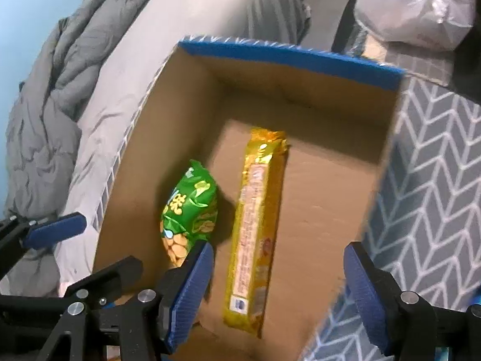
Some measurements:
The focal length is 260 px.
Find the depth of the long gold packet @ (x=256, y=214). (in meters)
0.247 meters.

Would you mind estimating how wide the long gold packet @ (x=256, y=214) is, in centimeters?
4.3 centimeters.

